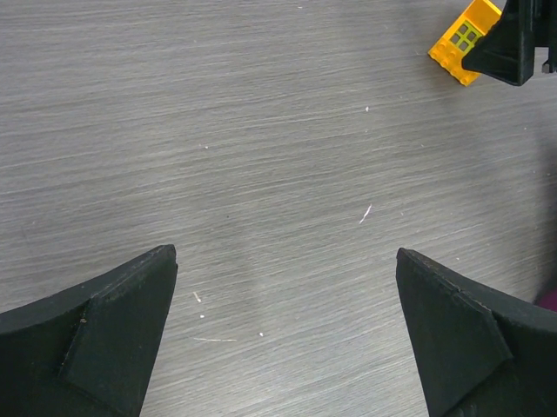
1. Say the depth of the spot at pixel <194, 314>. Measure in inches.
13.1 inches
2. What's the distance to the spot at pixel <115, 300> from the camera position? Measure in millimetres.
99 millimetres
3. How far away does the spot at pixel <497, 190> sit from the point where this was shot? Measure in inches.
16.9 inches
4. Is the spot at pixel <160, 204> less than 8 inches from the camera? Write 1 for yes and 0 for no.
0
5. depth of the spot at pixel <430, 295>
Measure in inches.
4.4 inches
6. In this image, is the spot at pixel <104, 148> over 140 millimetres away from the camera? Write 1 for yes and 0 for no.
1
